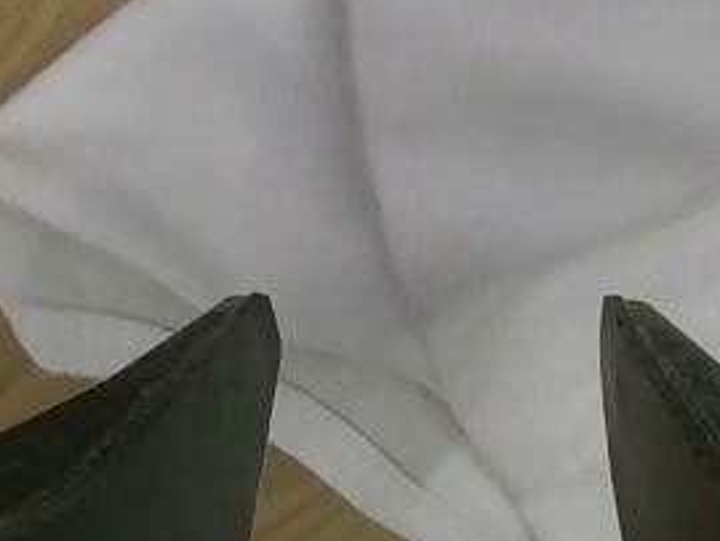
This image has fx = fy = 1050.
the spot at (108, 265) depth (from camera):
21 centimeters
measured depth of the spot at (28, 475):
9 centimeters
the spot at (262, 49) depth from viewpoint:
19 centimeters
the spot at (81, 137) distance from lens:
20 centimeters
the spot at (25, 163) depth (from camera):
19 centimeters
